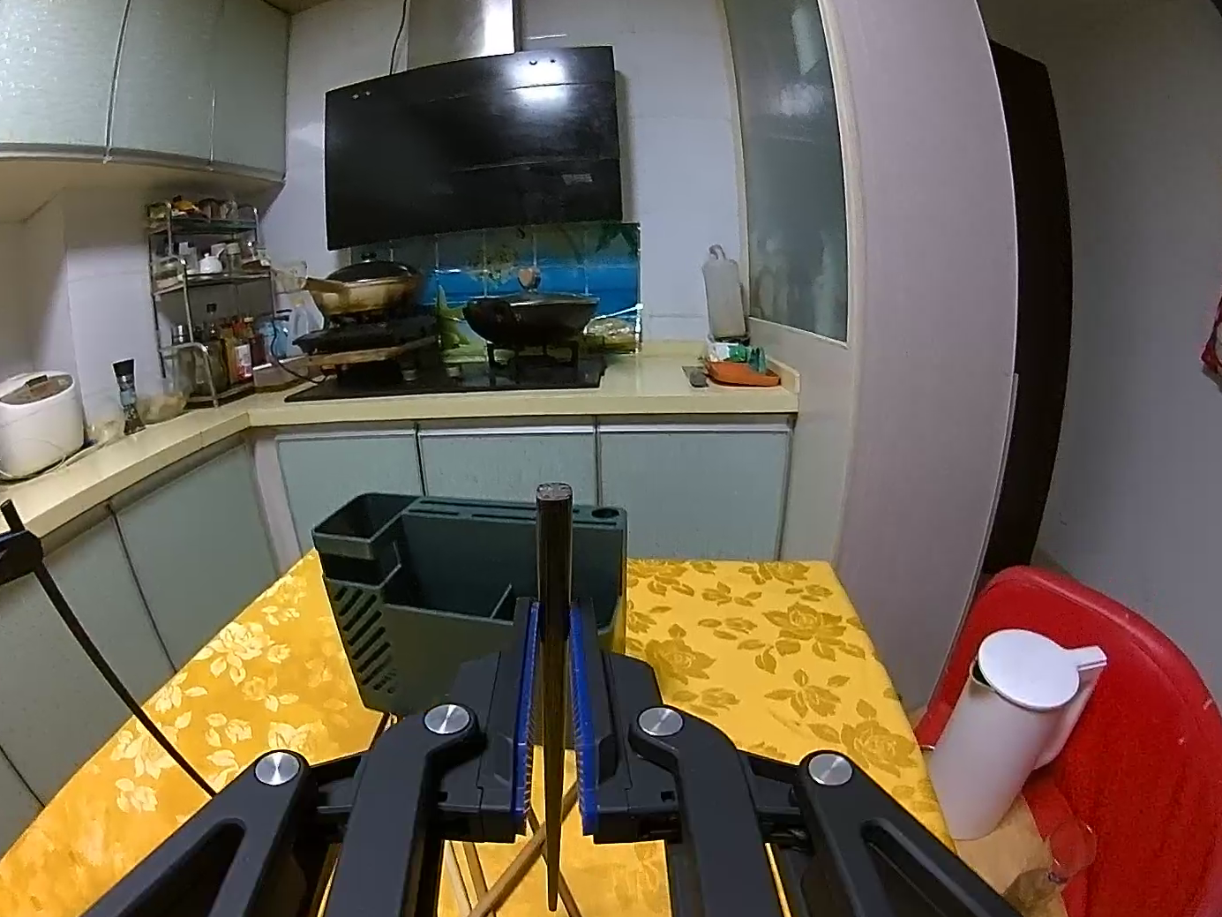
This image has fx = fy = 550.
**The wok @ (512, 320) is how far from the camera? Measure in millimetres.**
1120 millimetres

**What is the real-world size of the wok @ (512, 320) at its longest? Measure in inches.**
11.1 inches

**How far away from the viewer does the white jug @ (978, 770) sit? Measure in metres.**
0.375 metres

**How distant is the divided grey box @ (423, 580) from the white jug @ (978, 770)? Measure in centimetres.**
58.5 centimetres

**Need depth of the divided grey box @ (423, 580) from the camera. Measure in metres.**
0.384 metres

